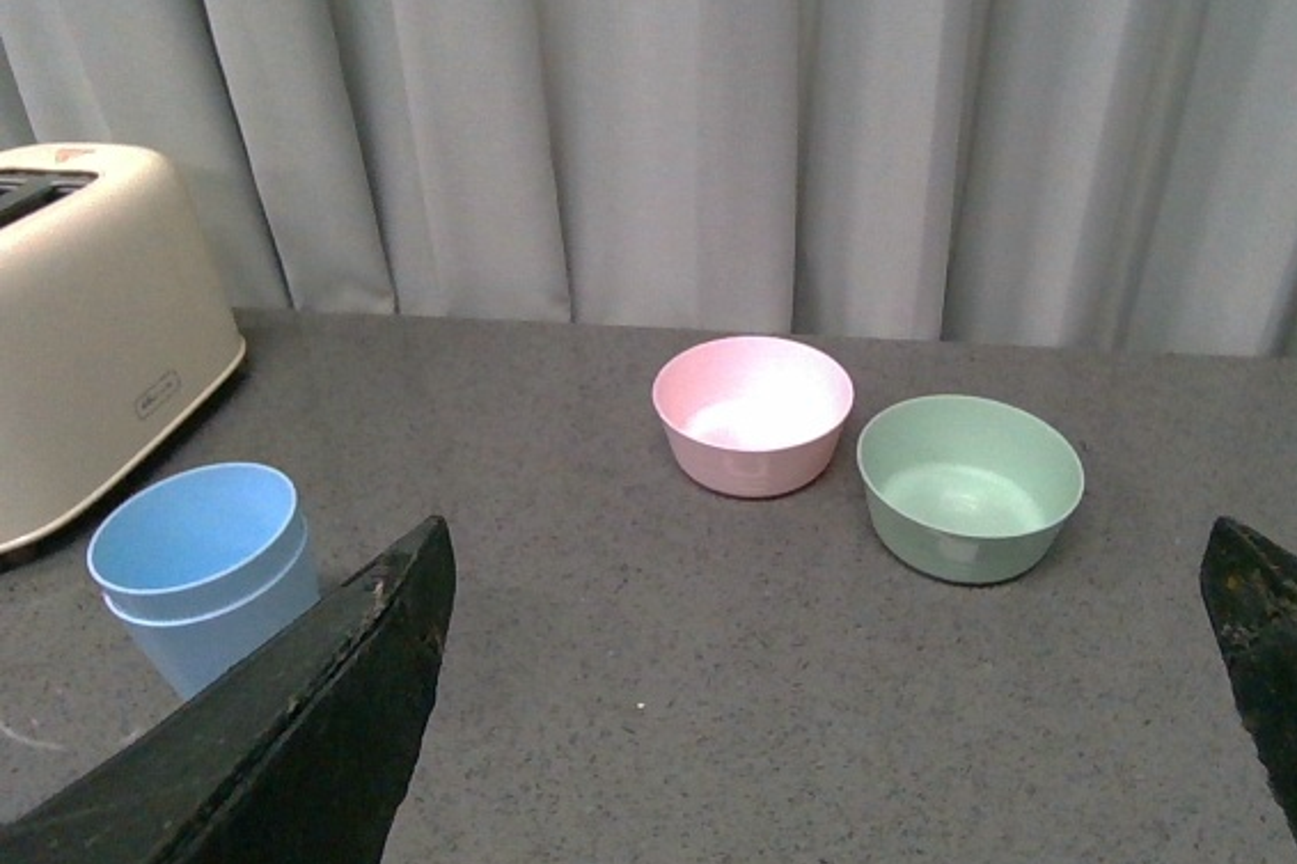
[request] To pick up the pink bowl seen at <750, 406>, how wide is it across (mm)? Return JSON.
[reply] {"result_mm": 113}
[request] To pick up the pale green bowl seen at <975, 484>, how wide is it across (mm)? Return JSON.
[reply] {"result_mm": 116}
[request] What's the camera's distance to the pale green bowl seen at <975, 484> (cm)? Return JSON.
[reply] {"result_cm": 53.9}
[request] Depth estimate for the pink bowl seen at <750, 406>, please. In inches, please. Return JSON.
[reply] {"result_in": 24.0}
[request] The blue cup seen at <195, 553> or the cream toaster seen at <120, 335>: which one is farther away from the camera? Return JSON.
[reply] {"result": "cream toaster"}
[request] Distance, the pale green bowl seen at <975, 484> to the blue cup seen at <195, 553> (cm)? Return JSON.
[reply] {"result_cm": 40.5}
